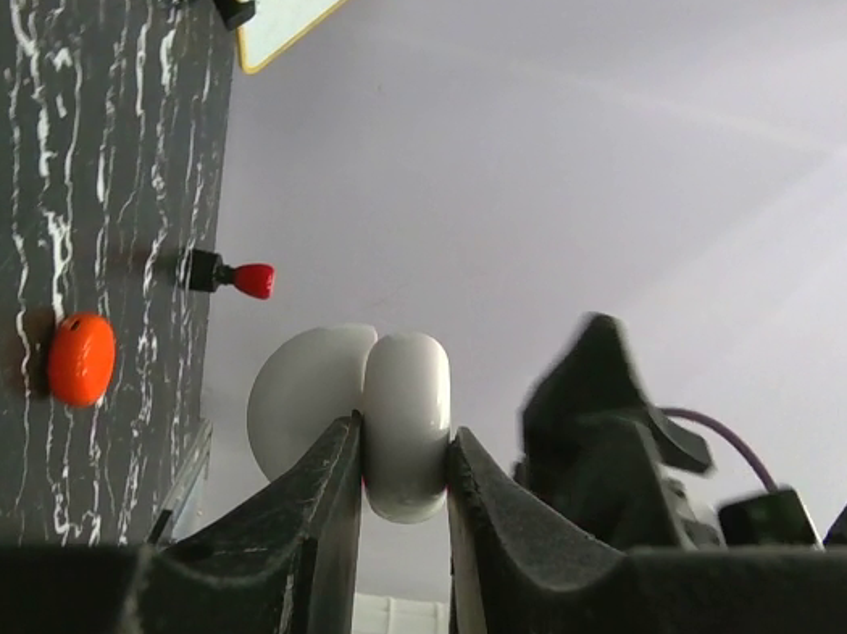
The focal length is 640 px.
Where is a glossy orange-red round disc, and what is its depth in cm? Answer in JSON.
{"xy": [84, 341], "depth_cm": 31.8}
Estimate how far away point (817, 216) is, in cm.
76.7
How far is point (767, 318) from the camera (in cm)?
81.0
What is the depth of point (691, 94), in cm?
71.8
